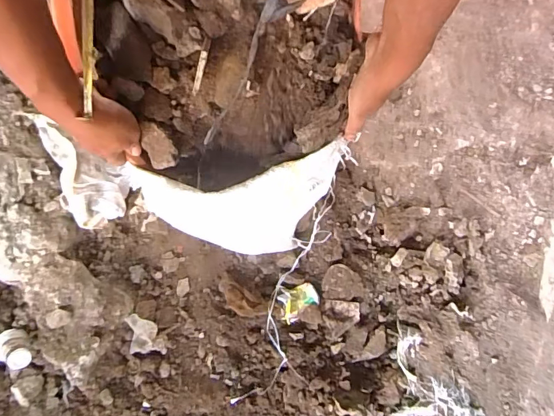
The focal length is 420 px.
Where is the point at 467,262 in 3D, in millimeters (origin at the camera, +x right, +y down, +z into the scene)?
(453, 130, 1008)

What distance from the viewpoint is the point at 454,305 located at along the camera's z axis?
3.151 ft

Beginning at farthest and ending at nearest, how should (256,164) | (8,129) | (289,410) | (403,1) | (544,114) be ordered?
(544,114), (8,129), (289,410), (256,164), (403,1)

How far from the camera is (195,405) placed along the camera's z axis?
0.876m

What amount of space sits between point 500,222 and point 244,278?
653 millimetres

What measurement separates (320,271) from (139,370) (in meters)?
0.458

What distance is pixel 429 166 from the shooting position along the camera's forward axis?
1094 mm

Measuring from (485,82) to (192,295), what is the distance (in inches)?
37.03

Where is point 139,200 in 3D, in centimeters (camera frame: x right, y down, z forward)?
(-32.9, -1.7, 101.5)

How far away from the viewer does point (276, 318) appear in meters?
0.952

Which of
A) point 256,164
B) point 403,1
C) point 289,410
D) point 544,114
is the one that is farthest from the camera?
point 544,114

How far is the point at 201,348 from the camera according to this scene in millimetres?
946

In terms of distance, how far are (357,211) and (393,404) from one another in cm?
43.8

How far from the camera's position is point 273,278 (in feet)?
3.334

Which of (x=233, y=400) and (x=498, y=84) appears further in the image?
(x=498, y=84)

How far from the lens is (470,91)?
1.133 meters

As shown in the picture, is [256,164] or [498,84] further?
[498,84]

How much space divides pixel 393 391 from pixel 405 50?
0.738 metres

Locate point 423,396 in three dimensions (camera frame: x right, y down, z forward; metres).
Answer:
(0.307, 0.395, 0.890)

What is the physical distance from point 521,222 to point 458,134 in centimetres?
26.9

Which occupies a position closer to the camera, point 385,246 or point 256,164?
point 256,164

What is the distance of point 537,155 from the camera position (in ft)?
3.575

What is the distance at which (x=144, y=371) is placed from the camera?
3.001 feet
